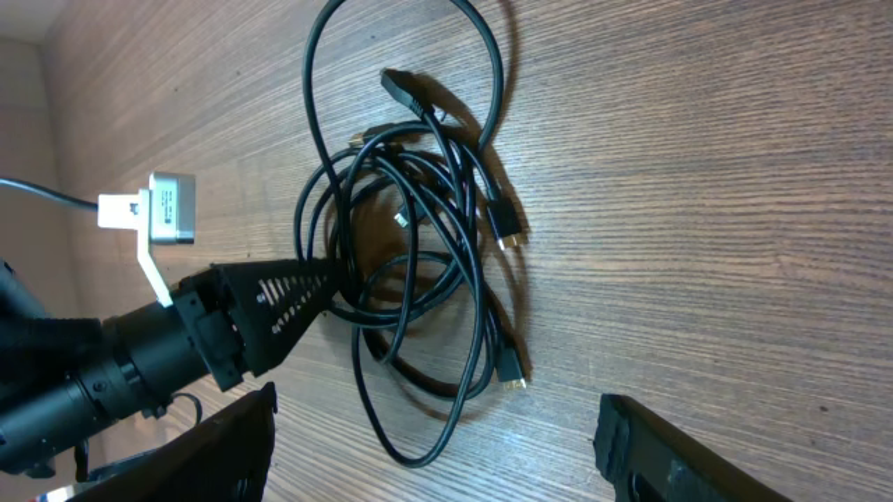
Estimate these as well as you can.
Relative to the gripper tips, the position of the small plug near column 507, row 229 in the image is higher.
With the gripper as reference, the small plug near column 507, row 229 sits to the right.
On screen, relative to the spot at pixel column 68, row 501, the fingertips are higher.
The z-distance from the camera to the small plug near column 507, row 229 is 247 mm.
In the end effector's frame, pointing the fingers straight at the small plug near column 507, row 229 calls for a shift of 35 mm to the right and 21 mm down.
